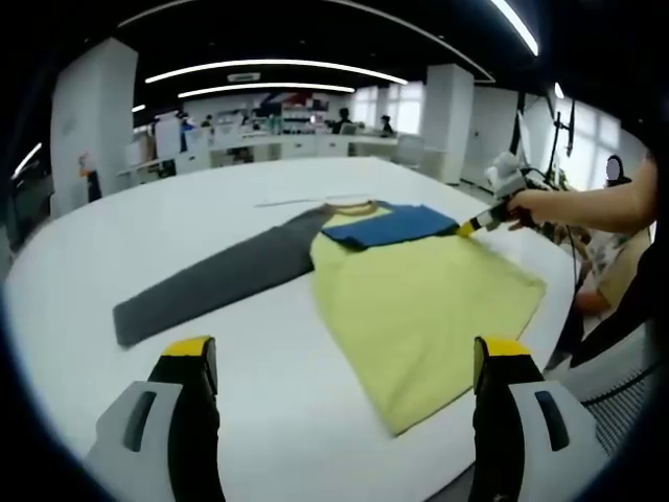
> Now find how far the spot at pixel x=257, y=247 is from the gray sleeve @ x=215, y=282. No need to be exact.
They're about 10 centimeters apart.
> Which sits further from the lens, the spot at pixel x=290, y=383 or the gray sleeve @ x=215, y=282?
It would be the gray sleeve @ x=215, y=282.
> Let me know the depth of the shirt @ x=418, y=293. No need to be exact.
It's 28 centimeters away.
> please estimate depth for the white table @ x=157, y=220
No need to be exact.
The camera is 41 centimeters from the white table @ x=157, y=220.
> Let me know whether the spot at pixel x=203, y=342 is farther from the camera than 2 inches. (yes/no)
Yes.
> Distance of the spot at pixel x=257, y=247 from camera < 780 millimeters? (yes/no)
Yes.
